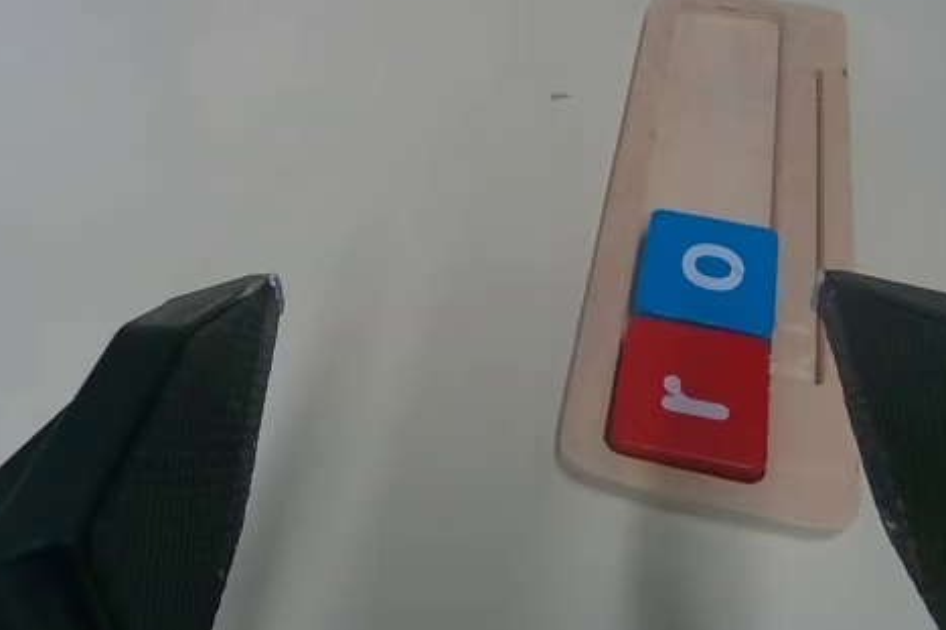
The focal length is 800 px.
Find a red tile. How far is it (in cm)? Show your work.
Position in the image: (691, 398)
Edge pixels: (617, 384), (767, 412)
Apparent size = √((767 - 617)² + (412 - 384)²) = 153 px
Actual size ≈ 3.1 cm
Depth = focal length · actual size / apparent size = 800 · 3.1 / 153 = 16.2 cm
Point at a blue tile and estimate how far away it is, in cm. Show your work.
Position in the image: (710, 270)
Edge pixels: (640, 259), (775, 284)
Apparent size = √((775 - 640)² + (284 - 259)²) = 137 px
Actual size ≈ 3.1 cm
Depth = focal length · actual size / apparent size = 800 · 3.1 / 137 = 18.1 cm
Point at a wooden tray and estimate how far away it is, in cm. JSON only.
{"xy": [736, 132], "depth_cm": 22.1}
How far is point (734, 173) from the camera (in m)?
0.212
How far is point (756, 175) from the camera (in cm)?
21.1
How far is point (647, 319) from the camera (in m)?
0.177
